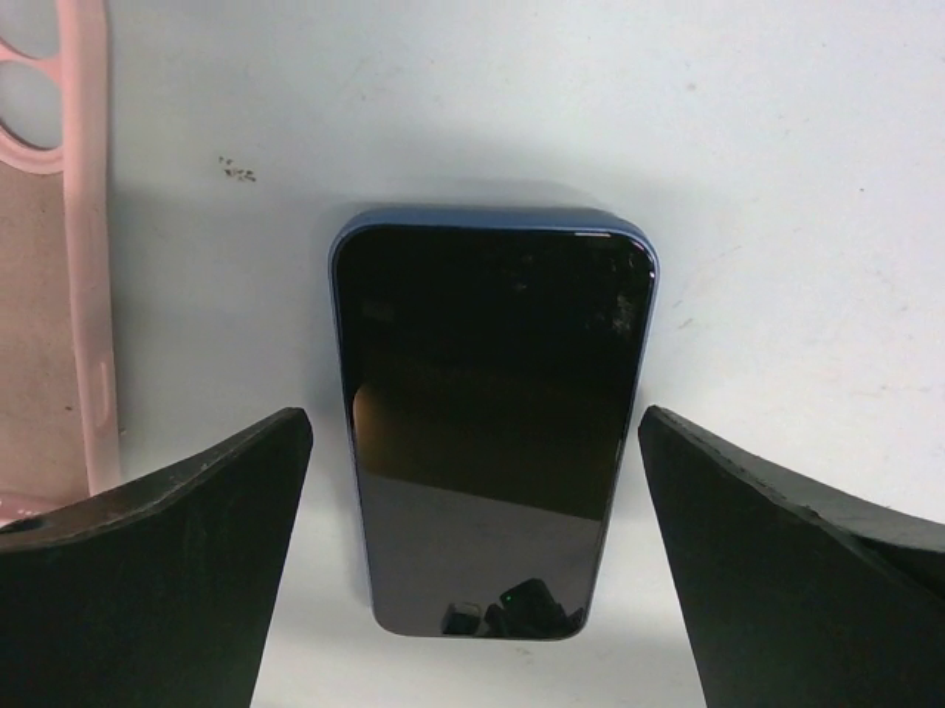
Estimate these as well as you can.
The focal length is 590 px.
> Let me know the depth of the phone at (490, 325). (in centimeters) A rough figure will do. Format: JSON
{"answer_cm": 13}
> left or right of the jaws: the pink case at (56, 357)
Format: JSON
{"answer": "left"}
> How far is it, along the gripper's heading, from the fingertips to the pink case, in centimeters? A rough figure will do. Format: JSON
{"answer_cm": 1}
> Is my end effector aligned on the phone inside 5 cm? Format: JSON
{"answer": true}
